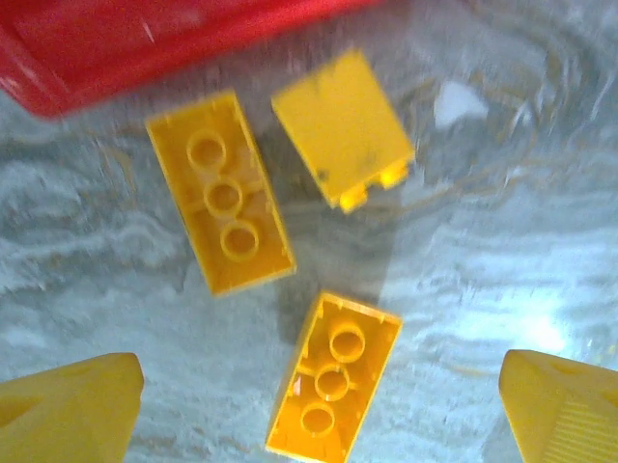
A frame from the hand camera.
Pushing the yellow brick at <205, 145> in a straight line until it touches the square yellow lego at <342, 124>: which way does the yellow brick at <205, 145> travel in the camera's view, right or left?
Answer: Right
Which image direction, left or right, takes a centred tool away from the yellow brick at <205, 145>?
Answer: Right
